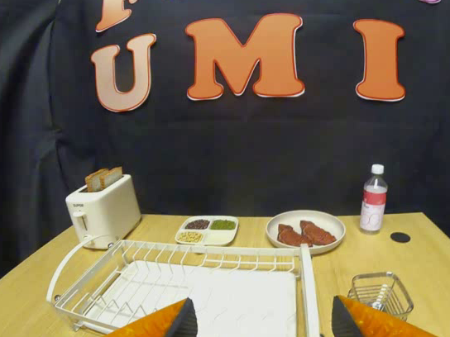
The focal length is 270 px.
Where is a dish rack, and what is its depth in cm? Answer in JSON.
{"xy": [248, 286], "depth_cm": 43.3}
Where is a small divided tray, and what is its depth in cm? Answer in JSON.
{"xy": [208, 236], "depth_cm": 61.7}
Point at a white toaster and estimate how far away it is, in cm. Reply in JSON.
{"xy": [105, 211], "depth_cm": 52.6}
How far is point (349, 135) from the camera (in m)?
0.719
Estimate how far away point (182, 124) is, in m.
0.755
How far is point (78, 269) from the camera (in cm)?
47.0
